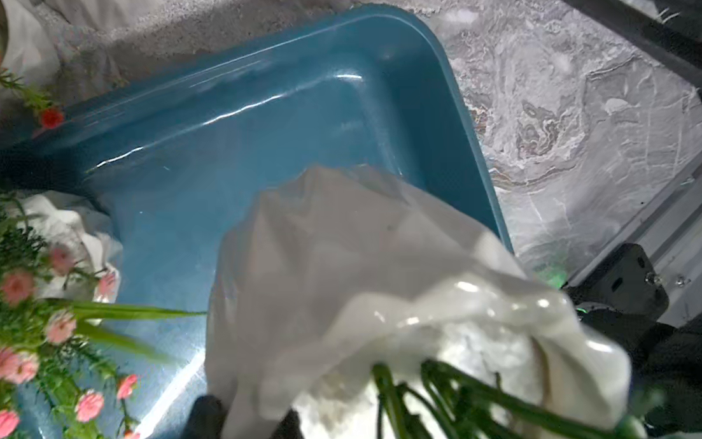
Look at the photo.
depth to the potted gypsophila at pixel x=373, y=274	3.5 inches
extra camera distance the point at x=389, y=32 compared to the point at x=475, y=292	8.1 inches
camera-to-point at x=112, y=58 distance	10.4 inches
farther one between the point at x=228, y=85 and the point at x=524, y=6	The point at x=524, y=6
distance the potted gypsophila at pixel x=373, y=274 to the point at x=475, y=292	0.8 inches
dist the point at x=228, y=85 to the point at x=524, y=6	11.6 inches
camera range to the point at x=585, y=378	4.3 inches
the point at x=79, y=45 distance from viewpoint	10.0 inches
